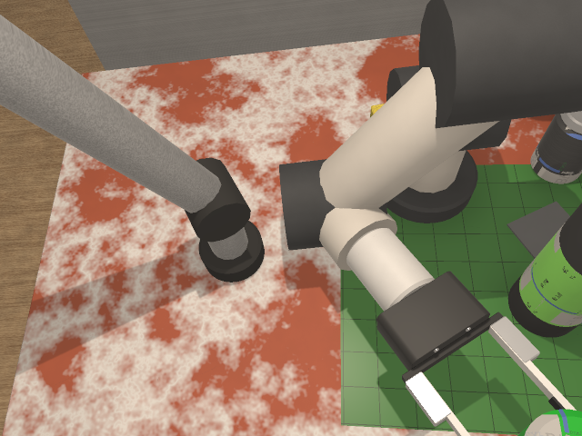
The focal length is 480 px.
In camera coordinates, the jar located at x=574, y=141 has a depth of 57.3 cm.
In this image, the depth of the surface at x=444, y=207 is roughly 60.4 cm.
The camera's distance to the surface at x=318, y=245 is greater than its distance to the surface at x=434, y=303 by 9.5 cm.
Out of the surface at x=546, y=83 and the surface at x=288, y=327, the one further from the camera is the surface at x=288, y=327.
The surface at x=400, y=173 is at a depth of 43.8 cm.
Along the camera's viewing axis, the surface at x=404, y=403 is 52.6 cm out.
